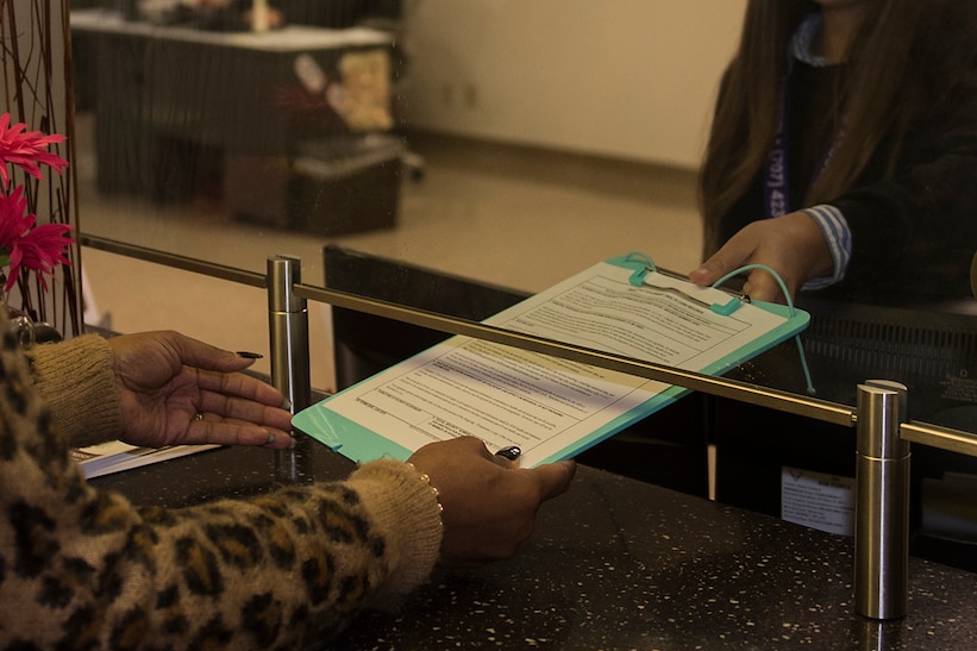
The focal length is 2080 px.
Can you tell how far the white paper form at <550, 383> is from the camera?
(a) 2.41 metres (b) 1.41 metres
b
In this picture, how far from the camera is the spot at pixel <482, 257>?
(a) 1.49 metres (b) 3.07 metres (c) 6.34 metres (d) 13.09 metres
a
how about the teal clipboard at <390, 450>, is it farther than 3 metres from the camera
(a) No (b) Yes
a
distance from the teal clipboard at <390, 450> to the white paper form at <550, 383>?
(a) 0.12 metres (b) 0.06 metres
a
For this image, determine the depth of the spot at pixel <346, 231>.
(a) 3.00 metres (b) 1.58 metres
b
which is deeper the spot at pixel <4, 601> or the spot at pixel <519, 271>
(a) the spot at pixel <4, 601> (b) the spot at pixel <519, 271>
b
